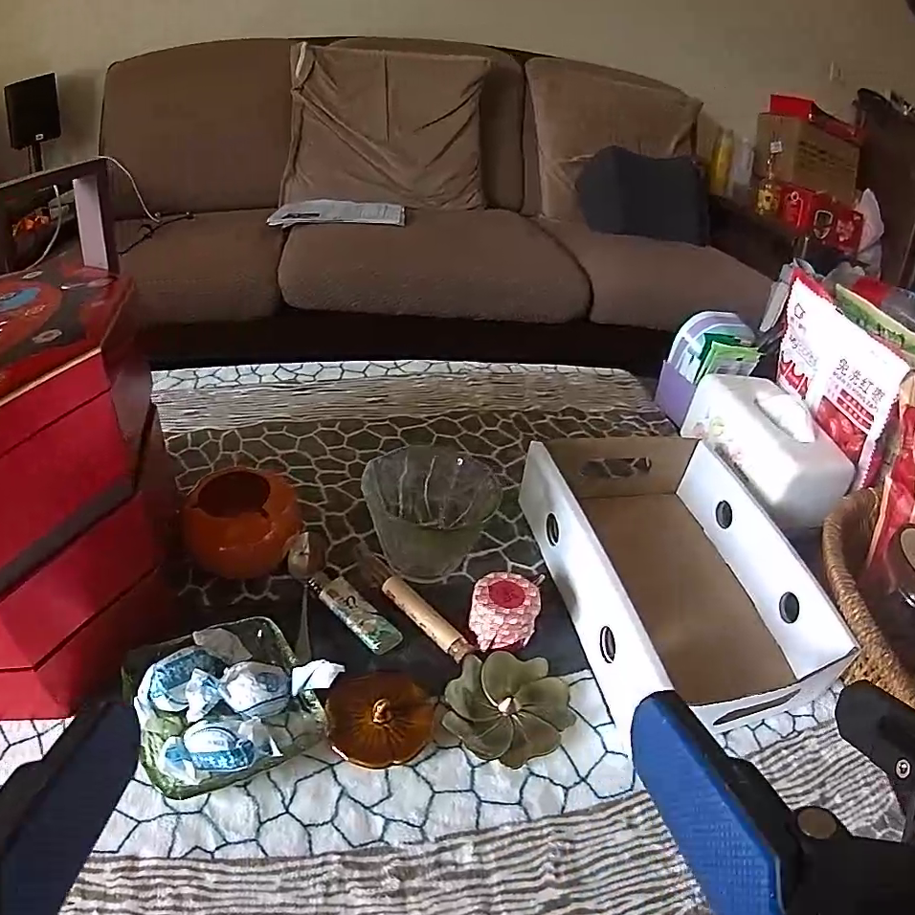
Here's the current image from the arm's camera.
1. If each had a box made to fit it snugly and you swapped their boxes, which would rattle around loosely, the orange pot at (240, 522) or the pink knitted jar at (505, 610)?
The pink knitted jar.
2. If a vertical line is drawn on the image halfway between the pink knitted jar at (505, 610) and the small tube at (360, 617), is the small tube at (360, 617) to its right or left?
Left.
